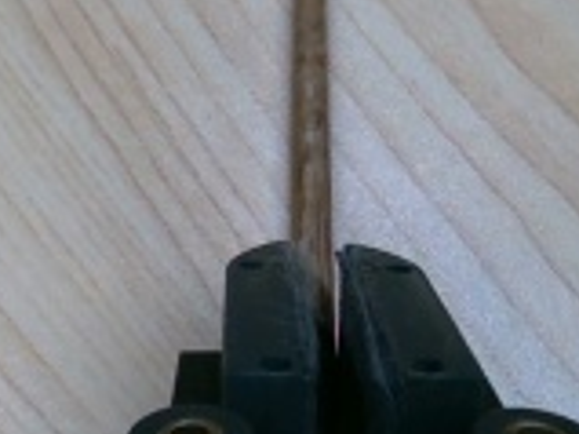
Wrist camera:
point-to-point distance pixel (504, 282)–the chopstick seen at (307, 71): 47 mm
depth at the chopstick seen at (307, 71): 135 mm
3D dist pixel (548, 165) to pixel (344, 89): 35 mm
pixel (504, 282) distance from lens: 119 mm
